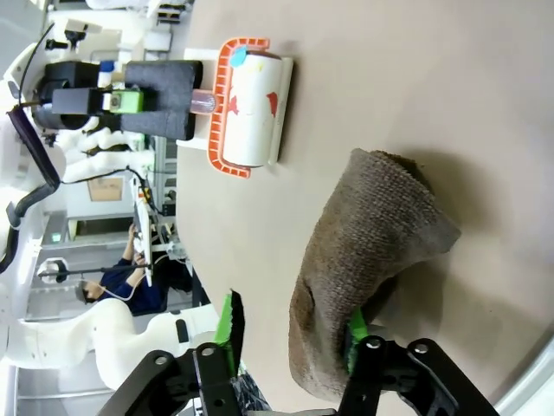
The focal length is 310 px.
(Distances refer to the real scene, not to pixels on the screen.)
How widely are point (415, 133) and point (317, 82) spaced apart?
115 mm

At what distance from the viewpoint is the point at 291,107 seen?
296mm

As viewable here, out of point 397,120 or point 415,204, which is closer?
point 415,204

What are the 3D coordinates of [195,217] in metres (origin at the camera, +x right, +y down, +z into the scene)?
(-0.166, 0.006, 0.628)

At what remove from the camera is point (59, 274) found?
5.959ft

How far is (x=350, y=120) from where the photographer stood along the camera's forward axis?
22.8 centimetres

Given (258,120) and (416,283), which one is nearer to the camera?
(416,283)

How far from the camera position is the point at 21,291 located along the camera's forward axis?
304.8 centimetres

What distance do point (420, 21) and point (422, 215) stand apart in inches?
5.04

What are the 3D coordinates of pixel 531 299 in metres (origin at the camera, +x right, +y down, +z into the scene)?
(0.127, 0.042, 0.117)

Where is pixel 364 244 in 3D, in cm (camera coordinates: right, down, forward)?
(3.9, 1.4, 13.7)

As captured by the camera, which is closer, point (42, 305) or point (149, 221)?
point (149, 221)

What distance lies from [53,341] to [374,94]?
30.50 inches

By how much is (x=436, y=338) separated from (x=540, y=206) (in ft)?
0.34

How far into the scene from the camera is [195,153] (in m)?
0.59

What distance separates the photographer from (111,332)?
600 millimetres

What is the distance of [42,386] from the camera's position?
229.2 cm

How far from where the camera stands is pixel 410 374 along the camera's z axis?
0.313 ft

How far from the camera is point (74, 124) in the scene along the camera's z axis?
332 mm

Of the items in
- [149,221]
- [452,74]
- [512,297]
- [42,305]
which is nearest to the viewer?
[512,297]

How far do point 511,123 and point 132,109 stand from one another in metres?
0.33

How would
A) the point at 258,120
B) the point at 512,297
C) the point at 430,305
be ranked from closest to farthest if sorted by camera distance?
the point at 512,297 → the point at 430,305 → the point at 258,120

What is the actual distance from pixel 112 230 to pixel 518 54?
19.287 feet
